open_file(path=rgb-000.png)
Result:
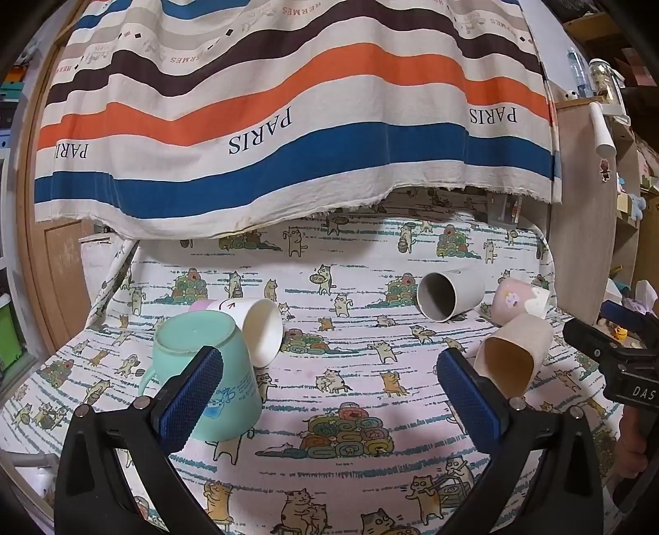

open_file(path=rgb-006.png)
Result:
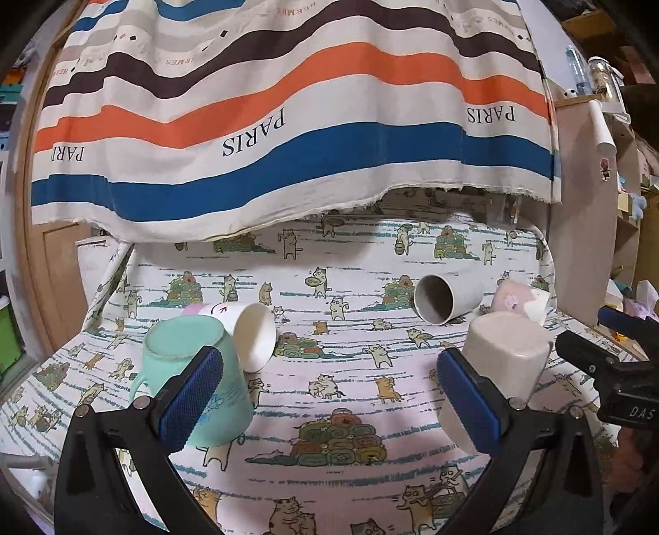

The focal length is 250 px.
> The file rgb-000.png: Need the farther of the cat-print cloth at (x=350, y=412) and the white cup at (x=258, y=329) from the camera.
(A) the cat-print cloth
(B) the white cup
(B)
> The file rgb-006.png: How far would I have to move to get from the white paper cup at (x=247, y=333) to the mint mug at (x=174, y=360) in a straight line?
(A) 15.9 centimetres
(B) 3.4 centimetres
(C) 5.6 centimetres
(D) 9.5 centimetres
(A)
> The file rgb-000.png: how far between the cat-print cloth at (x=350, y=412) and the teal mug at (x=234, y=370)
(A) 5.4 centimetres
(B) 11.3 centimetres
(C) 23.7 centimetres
(B)
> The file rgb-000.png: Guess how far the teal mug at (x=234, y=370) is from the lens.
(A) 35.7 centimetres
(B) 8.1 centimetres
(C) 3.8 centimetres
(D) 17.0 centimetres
(D)
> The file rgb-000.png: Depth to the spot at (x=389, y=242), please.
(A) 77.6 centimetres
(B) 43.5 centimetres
(B)
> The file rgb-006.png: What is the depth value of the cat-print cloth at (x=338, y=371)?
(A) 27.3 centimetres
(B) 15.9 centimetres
(A)
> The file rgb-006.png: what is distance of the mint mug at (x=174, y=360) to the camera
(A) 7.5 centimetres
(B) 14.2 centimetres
(B)
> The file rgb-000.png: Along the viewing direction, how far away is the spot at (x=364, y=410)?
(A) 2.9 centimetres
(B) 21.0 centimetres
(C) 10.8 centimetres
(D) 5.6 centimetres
(B)
